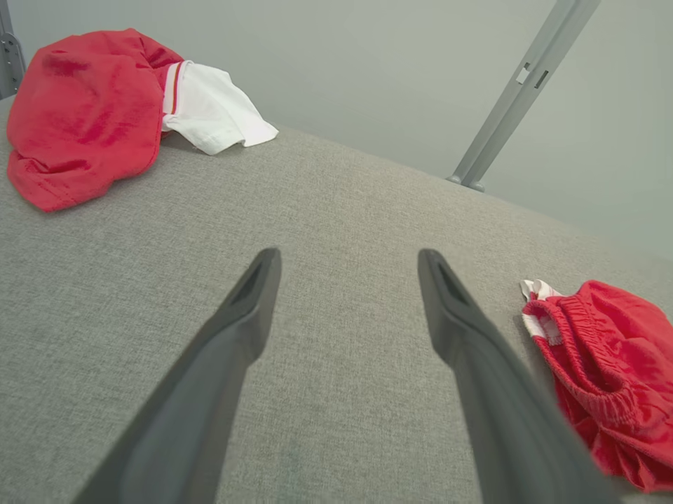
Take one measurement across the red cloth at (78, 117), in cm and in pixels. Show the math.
Real span ~ 12.1 cm
Edge pixels: (14, 100), (159, 139)
Apparent span = sqrt((159 - 14)**2 + (139 - 100)**2) = 150 px
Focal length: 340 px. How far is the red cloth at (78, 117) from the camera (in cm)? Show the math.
Depth = focal length * real span / apparent span = 340 * 12.1 / 150 = 27.4 cm
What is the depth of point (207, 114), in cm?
31.1
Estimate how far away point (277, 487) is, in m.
0.155
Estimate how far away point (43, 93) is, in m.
0.249
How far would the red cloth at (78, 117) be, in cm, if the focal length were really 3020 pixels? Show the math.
Depth = focal length * real span / apparent span = 3020 * 12.1 / 150 = 243.6 cm
